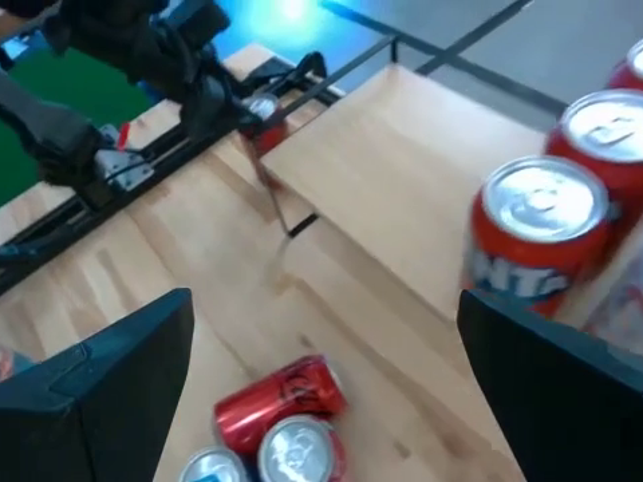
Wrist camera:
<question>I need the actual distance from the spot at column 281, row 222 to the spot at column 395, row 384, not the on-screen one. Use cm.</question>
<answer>It comes to 23.5 centimetres.</answer>
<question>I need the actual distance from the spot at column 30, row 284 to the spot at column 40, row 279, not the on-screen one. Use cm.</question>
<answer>It comes to 1.7 centimetres.</answer>
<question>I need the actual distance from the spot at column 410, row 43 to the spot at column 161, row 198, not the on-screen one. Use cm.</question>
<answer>It comes to 185.2 centimetres.</answer>
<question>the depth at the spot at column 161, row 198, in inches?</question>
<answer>I'd say 26.2 inches.</answer>
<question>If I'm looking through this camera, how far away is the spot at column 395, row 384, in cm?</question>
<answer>The spot at column 395, row 384 sits about 44.9 centimetres away.</answer>
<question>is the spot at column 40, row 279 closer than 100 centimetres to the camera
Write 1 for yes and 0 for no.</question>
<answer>1</answer>
